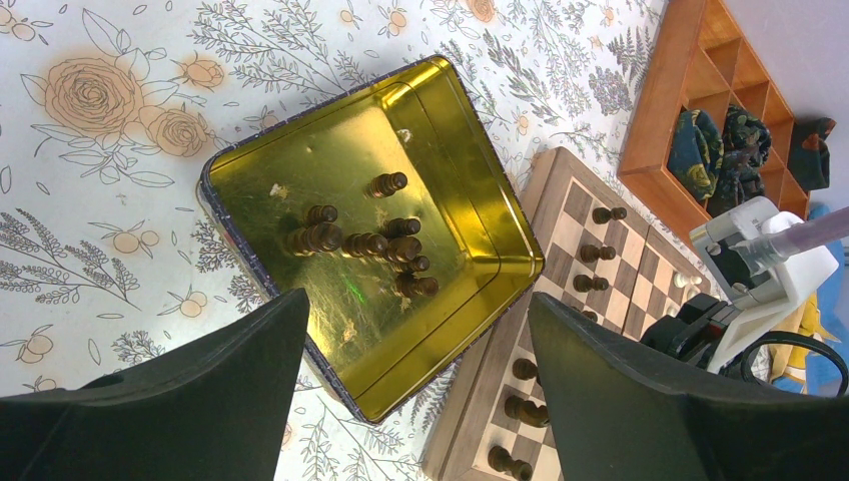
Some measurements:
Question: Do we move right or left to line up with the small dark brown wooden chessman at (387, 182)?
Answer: Left.

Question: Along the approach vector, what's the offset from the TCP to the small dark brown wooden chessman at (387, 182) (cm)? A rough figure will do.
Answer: 14 centimeters.

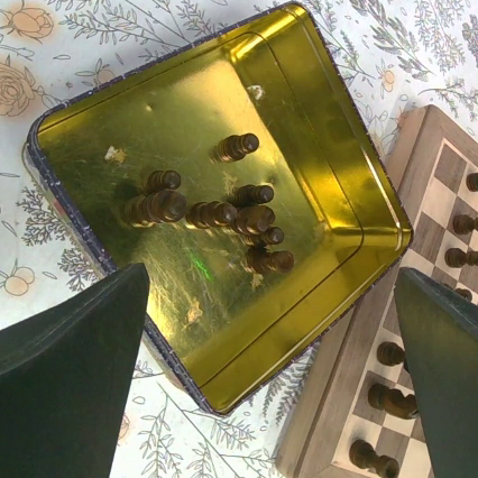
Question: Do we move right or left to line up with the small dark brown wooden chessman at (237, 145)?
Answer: Left.

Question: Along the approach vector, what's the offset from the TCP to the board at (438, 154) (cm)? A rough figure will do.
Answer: 20 centimeters.

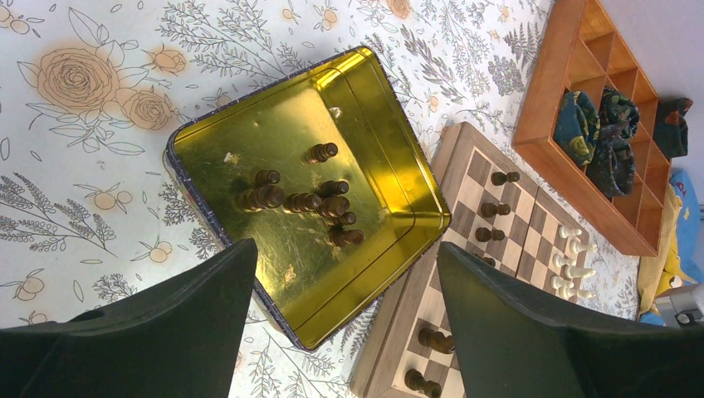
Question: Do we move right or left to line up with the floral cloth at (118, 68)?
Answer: Left.

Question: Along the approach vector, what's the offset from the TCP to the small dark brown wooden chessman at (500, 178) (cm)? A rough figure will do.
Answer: 19 centimeters.

